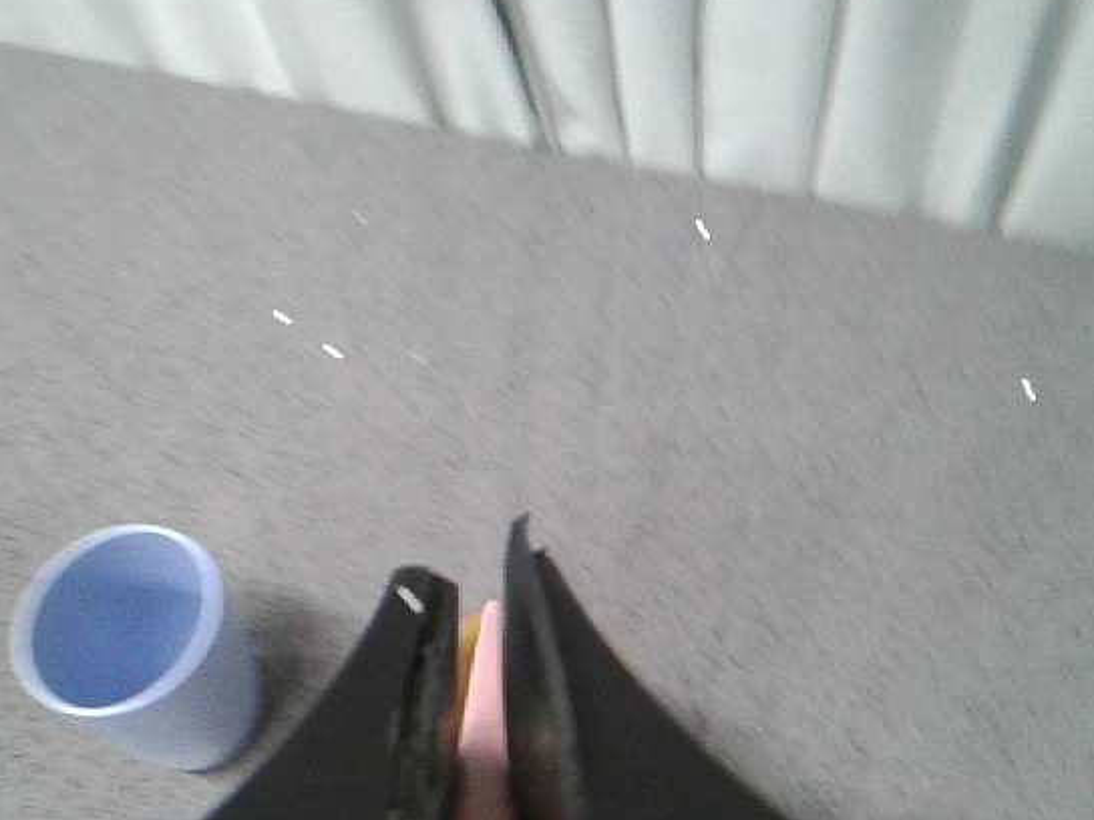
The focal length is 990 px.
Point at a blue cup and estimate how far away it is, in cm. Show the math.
Pixel: (127, 632)
Edges: (37, 576), (261, 704)
Apparent span = √((261 − 37)² + (704 − 576)²) = 258 px
Actual span ≈ 11.4 cm
Depth = focal length × actual span / apparent span = 990 × 11.4 / 258 = 43.7 cm
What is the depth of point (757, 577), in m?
0.478
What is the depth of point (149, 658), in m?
0.448
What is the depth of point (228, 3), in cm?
71.0
